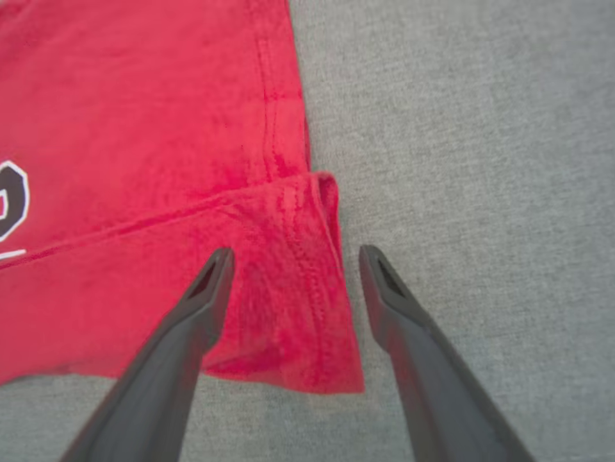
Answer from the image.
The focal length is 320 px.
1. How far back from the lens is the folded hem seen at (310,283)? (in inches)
I'd say 4.5 inches.
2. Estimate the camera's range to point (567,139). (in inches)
I'd estimate 4.8 inches.
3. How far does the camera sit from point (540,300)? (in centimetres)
Estimated at 11.6 centimetres.
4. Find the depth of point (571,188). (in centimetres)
That's 11.9 centimetres.
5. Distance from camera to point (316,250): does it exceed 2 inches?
yes
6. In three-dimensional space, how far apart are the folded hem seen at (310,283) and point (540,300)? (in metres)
I'd say 0.081 metres.
